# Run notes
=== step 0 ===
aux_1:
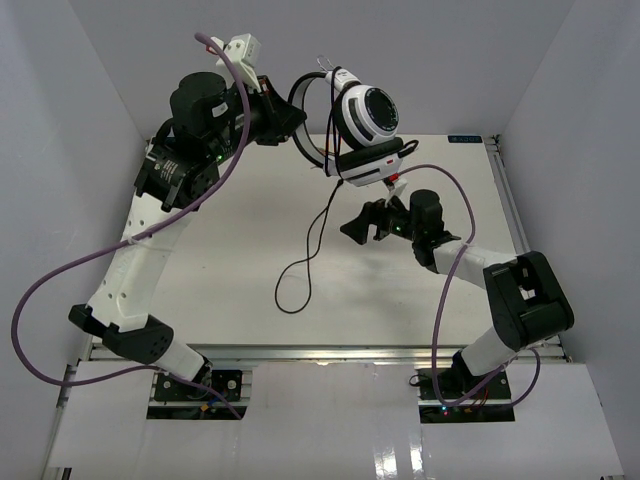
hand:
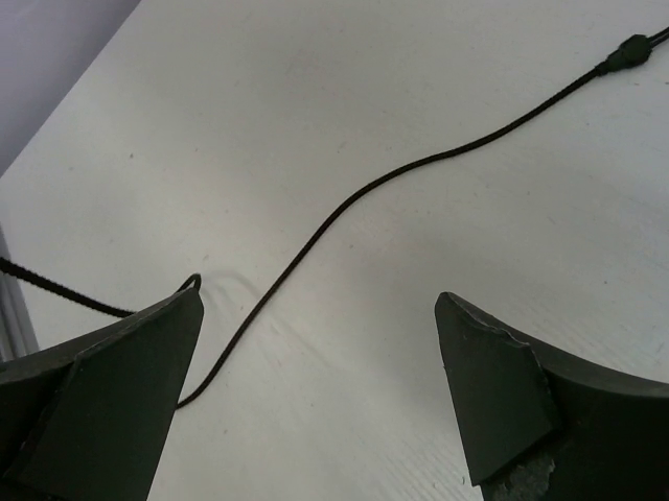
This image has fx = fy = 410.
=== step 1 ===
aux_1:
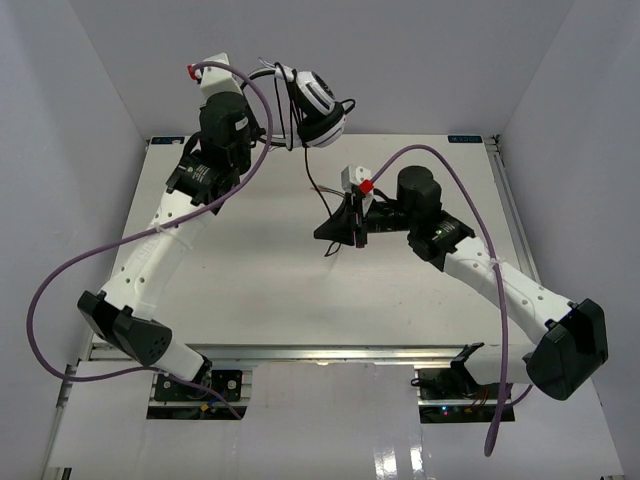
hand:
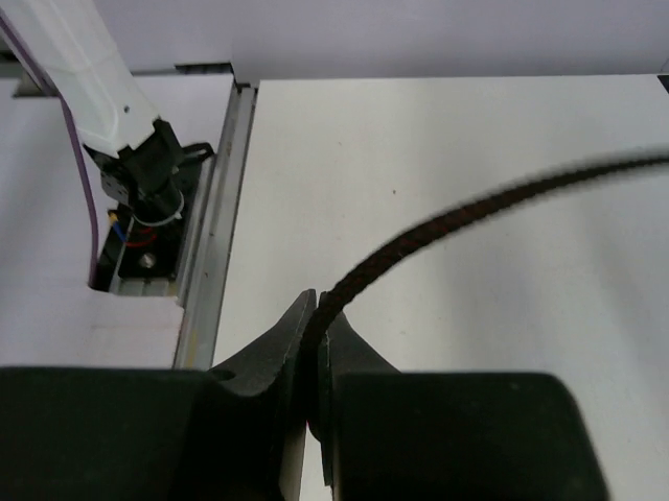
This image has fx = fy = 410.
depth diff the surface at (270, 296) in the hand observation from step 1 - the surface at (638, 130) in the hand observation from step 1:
-5.0 inches
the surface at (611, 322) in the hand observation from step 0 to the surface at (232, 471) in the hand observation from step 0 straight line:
9.8 inches
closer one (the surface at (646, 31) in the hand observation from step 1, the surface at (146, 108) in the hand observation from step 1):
the surface at (146, 108) in the hand observation from step 1
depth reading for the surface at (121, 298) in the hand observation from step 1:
18.6 inches
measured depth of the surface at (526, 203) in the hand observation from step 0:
9.7 inches
